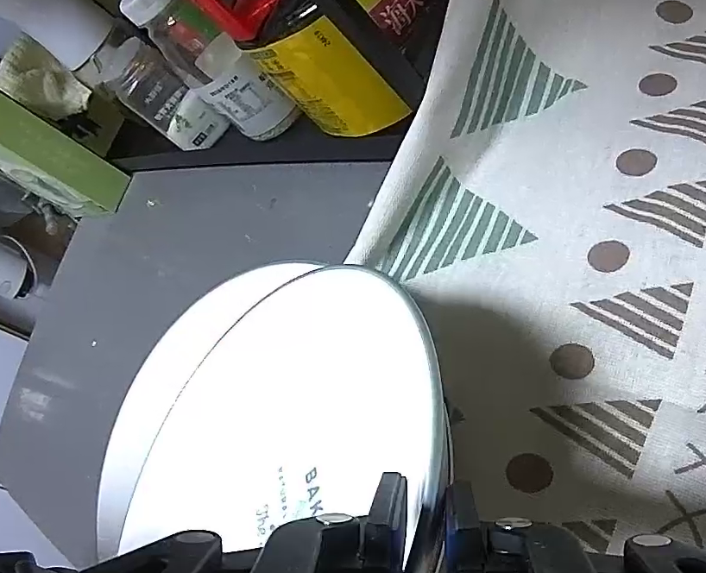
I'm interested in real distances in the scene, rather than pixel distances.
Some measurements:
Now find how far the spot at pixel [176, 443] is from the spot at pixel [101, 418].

~22.0 cm.

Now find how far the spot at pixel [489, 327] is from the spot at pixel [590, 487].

~7.9 cm.

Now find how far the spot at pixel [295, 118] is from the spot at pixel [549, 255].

~20.3 cm.

